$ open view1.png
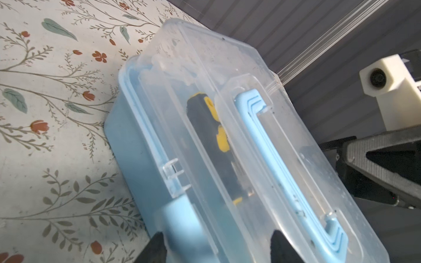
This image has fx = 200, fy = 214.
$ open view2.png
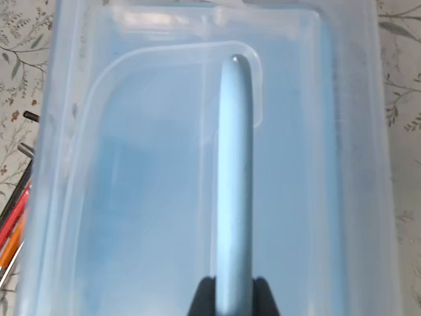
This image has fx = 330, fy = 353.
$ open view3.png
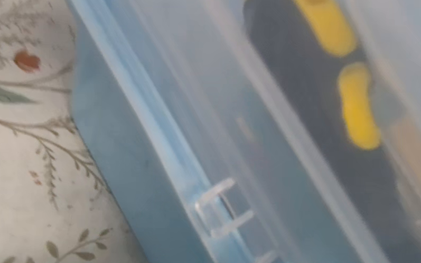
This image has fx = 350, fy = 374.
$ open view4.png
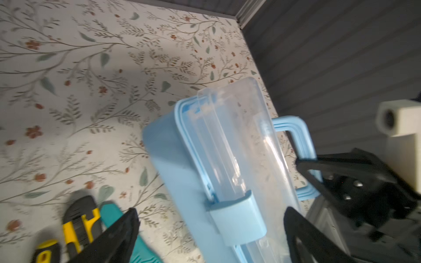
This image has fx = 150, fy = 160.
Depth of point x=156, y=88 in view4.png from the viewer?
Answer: ~32.5 centimetres
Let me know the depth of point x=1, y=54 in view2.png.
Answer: ~59.2 centimetres
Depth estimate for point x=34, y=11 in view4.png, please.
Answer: ~24.4 centimetres
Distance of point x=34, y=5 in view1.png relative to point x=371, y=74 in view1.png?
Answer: ~36.0 centimetres
